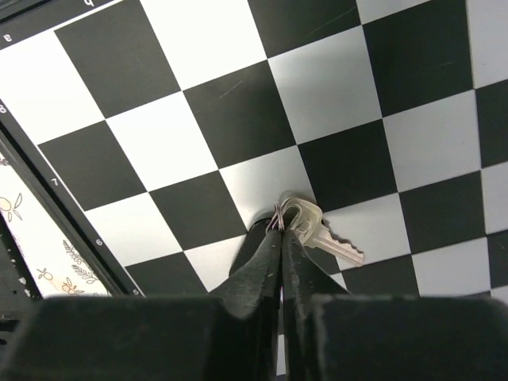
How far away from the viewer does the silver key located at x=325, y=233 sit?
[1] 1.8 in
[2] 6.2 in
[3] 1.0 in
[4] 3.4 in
2
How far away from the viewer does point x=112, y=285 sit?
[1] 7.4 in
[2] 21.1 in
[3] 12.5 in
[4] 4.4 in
1
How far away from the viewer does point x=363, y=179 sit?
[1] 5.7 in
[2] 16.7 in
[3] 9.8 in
1
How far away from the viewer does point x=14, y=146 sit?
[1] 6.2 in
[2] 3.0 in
1
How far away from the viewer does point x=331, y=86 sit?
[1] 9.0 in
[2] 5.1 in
2
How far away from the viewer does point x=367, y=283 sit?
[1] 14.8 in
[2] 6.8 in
2
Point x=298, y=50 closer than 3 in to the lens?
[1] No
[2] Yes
1
